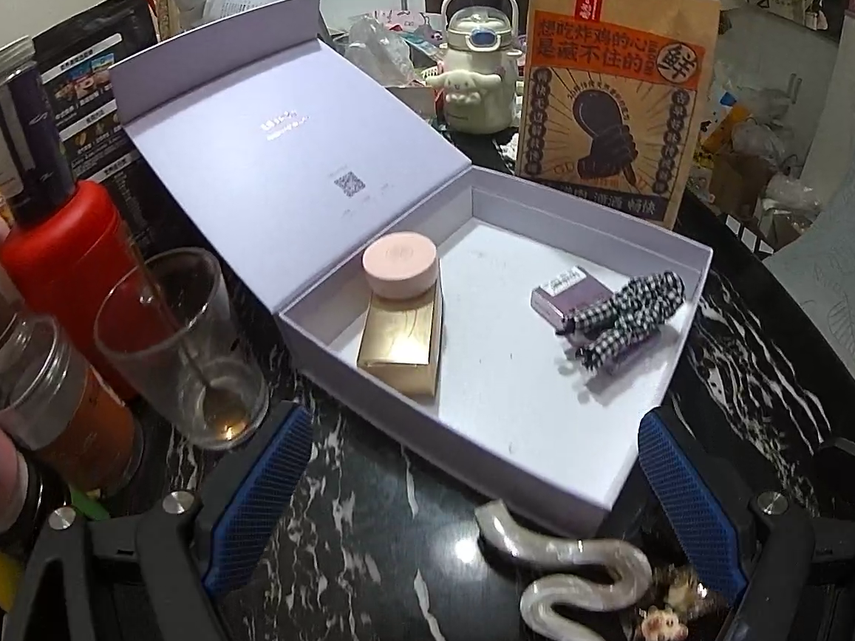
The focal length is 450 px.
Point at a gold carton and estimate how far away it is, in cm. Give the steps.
Position in the image: (400, 334)
Edges: (363, 334), (439, 339)
Apparent span = √((439 − 363)² + (339 − 334)²) = 76 px
True span ≈ 4.8 cm
Distance = focal length × true span ÷ apparent span = 450 × 4.8 ÷ 76 = 28.4 cm
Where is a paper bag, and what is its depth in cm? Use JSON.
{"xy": [618, 54], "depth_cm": 30.4}
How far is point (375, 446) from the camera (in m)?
0.26
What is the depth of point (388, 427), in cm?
26.5
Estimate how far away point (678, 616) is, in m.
0.15
